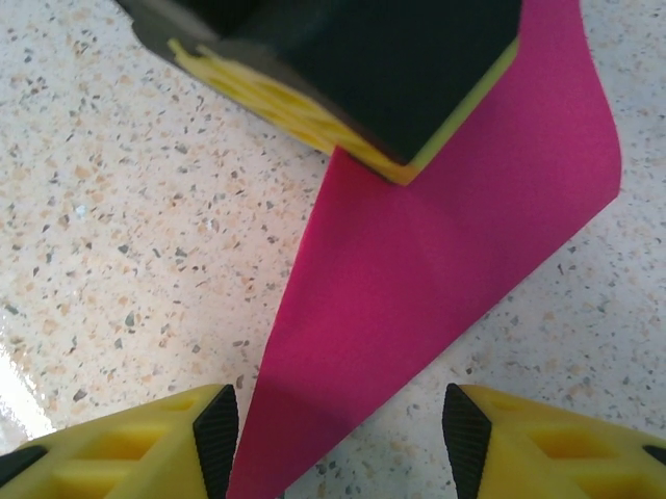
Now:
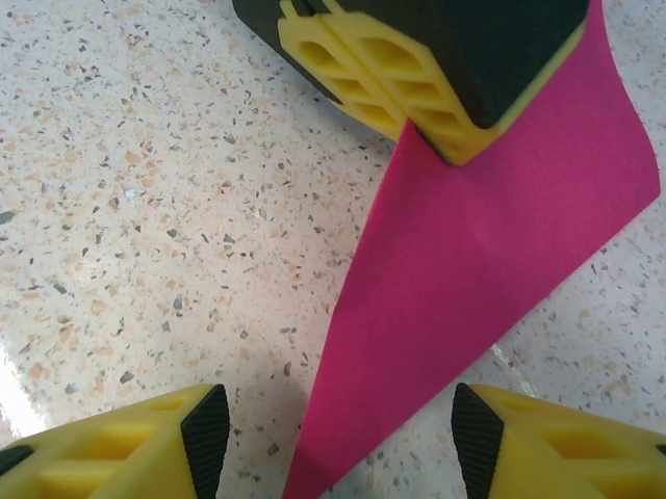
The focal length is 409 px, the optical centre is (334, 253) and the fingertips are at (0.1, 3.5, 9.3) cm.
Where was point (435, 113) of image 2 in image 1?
[356, 146]
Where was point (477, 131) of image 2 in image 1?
[397, 166]
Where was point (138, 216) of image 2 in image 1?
[89, 233]
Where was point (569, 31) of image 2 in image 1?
[496, 55]
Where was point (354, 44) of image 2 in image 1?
[252, 84]
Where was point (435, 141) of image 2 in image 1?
[370, 165]
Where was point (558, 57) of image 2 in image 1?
[486, 81]
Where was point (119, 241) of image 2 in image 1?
[70, 259]
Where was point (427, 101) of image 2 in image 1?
[344, 136]
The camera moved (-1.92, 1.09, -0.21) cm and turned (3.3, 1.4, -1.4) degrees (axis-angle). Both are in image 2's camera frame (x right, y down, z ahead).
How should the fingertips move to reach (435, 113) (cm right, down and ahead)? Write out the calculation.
Same point in image 1: (356, 146)
Lens distortion: small
Without the rotation = (356, 146) rotated by (-3.3, -1.4, 1.4) degrees = (348, 171)
Disparity in x = 348 − 435 = -87 px
Pixels from centre = 348 − 334 = 14 px
Depth = (focal length × move right − pixels from centre × move ahead) / disparity = (409 × (-1.92) − 14 × (-0.21)) / (-87) = (-785.28 − (-2.94)) / (-87) = -782.34 / (-87) = 9.0 cm
Right of the camera = (x − centre x) × depth / focal length = (435 − 334) × 9.0 / 409 = 2.2 cm
Down from the camera = (y − centre y) × depth / focal length = (113 − 253) × 9.0 / 409 = -3.1 cm
Offset = (right, down, depth) − fingertips = (2.2, -3.1, 9.0) − (0.1, 3.5, 9.3) = (2.1, -6.6, -0.3) cm
If I closed now, would that point be between the fingertips? no
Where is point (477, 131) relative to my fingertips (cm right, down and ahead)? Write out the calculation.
Same point in image 1: (397, 166)
Lens distortion: small
Without the rotation = (397, 166) rotated by (-3.3, -1.4, 1.4) degrees = (388, 192)
Disparity in x = 388 − 477 = -89 px
Pixels from centre = 388 − 334 = 54 px
Depth = (focal length × move right − pixels from centre × move ahead) / disparity = (409 × (-1.92) − 54 × (-0.21)) / (-89) = (-785.28 − (-11.34)) / (-89) = -773.94 / (-89) = 8.7 cm
Right of the camera = (x − centre x) × depth / focal length = (477 − 334) × 8.7 / 409 = 3.0 cm
Down from the camera = (y − centre y) × depth / focal length = (131 − 253) × 8.7 / 409 = -2.6 cm
Offset = (right, down, depth) − fingertips = (3.0, -2.6, 8.7) − (0.1, 3.5, 9.3) = (2.9, -6.1, -0.6) cm
If I closed now, would that point be between the fingertips? no
